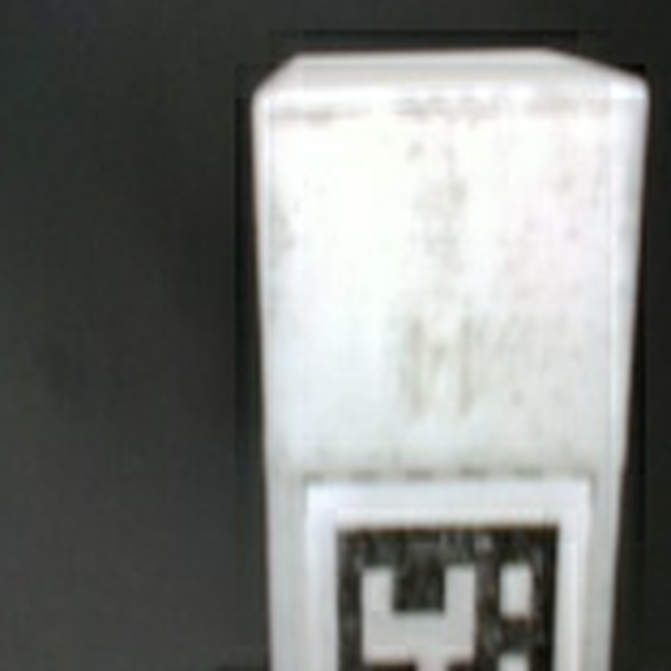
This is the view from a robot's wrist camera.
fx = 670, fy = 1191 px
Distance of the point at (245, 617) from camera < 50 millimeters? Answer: no
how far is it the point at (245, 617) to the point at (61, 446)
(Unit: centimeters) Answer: 3.2 centimeters
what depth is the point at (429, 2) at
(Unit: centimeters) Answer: 9.9 centimeters
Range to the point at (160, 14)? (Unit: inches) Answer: 3.8 inches
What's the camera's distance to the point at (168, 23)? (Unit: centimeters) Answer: 9.7 centimeters
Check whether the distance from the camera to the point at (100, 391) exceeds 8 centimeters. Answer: yes
